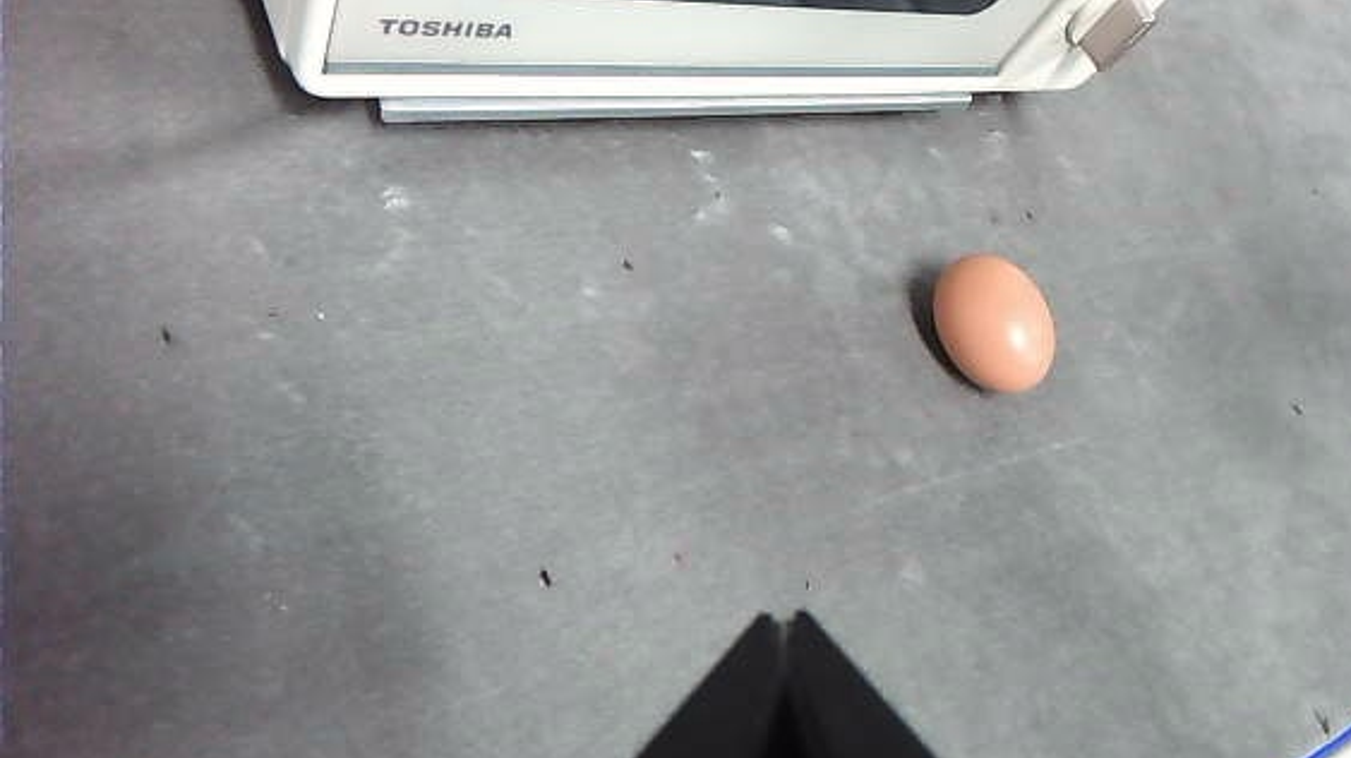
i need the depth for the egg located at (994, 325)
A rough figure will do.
0.43 m
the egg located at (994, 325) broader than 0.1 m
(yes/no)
No
